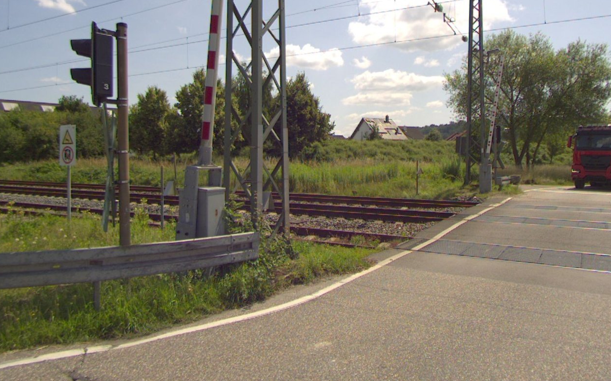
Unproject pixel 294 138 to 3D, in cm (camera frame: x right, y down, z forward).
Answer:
(-110, -479, 4515)

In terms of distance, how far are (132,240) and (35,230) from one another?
287 centimetres

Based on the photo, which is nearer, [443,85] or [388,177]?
[388,177]

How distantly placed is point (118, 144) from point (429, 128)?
218 feet

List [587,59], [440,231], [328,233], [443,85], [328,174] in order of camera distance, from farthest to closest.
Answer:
[443,85], [587,59], [328,174], [328,233], [440,231]

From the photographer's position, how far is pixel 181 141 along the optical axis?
42.5m

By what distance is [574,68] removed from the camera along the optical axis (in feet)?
137

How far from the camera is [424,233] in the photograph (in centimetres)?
1040

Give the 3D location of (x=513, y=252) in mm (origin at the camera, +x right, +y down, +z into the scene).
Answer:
(3602, 1017, 8492)

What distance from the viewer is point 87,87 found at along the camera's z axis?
466cm

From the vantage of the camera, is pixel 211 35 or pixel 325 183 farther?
pixel 325 183

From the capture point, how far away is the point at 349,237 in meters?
9.54

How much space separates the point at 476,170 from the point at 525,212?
7.19 metres

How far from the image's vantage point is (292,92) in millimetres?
45688

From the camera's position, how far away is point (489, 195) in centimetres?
1860

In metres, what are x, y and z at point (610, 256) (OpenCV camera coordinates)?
(5.11, 1.04, 8.24)

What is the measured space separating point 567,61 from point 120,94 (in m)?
42.1

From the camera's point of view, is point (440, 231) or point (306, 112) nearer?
point (440, 231)

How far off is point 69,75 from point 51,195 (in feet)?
59.9

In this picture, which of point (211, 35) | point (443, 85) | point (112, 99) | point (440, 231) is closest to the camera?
point (112, 99)

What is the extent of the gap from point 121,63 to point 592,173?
2781 cm

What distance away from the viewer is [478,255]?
316 inches

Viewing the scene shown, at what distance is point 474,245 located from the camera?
8996 mm
